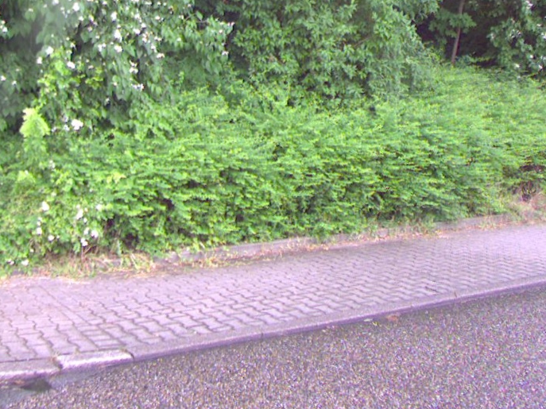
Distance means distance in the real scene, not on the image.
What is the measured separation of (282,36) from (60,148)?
3273 millimetres

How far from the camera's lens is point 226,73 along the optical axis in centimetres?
907

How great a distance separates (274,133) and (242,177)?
843mm

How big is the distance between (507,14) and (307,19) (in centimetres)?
640

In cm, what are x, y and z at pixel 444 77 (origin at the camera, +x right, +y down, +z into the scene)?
(237, -175, 1169)

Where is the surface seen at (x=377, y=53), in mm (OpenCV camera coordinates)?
(1203, -1723, 9575)

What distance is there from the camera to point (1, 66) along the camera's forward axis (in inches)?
266

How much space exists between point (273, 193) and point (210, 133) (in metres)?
0.86

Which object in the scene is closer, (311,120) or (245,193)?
(245,193)

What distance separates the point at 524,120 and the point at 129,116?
19.4 feet

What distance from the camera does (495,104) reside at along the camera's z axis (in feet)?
36.1

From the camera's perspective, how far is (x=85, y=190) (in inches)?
264

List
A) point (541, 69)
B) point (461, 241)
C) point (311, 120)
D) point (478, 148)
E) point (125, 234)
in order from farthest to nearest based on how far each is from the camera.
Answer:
point (541, 69)
point (478, 148)
point (461, 241)
point (311, 120)
point (125, 234)

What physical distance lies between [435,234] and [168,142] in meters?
3.41

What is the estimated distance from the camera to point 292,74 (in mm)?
9205

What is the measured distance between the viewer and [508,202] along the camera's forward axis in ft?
35.1

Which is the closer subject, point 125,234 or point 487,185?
point 125,234

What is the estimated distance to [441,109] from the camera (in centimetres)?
990

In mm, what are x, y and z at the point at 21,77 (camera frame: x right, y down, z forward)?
(-2368, -1138, 7131)

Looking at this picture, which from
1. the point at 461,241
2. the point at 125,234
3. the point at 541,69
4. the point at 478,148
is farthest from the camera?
the point at 541,69

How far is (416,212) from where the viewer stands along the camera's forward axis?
9652 mm

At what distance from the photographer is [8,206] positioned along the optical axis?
660 centimetres

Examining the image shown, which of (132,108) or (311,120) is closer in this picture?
(132,108)
